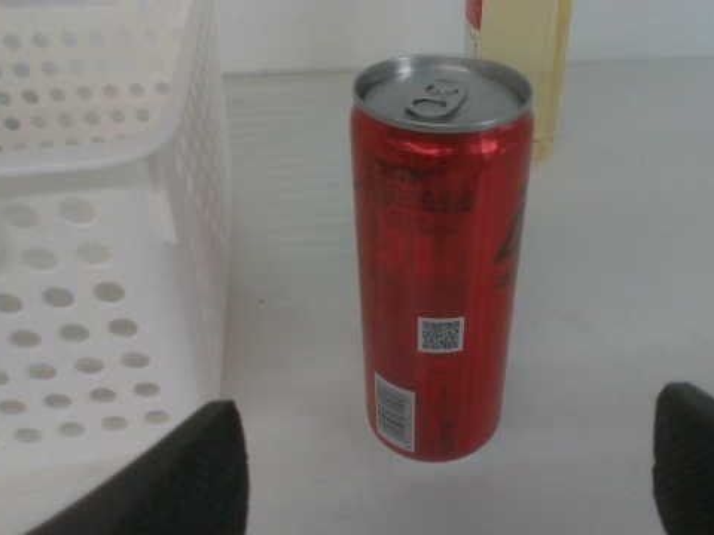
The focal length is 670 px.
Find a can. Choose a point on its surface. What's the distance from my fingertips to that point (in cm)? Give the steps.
Where the fingertips would meet: at (456, 443), depth ≈ 11.9 cm
Can: at (444, 268), depth ≈ 20.1 cm
Ahead = object depth - fingertip depth = 20.1 - 11.9 = 8.2 cm
Right of the fingertips ≈ -0.1 cm
Down from the fingertips ≈ -3.1 cm
Distance = sqrt(ahead^2 + right^2 + down^2) = sqrt(8.2^2 + (-0.1)^2 + (-3.1)^2) = 8.8 cm
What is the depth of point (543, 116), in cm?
45.3
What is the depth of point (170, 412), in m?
0.24
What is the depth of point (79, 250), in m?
0.20
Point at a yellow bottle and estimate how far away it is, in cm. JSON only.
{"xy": [524, 52], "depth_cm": 42.1}
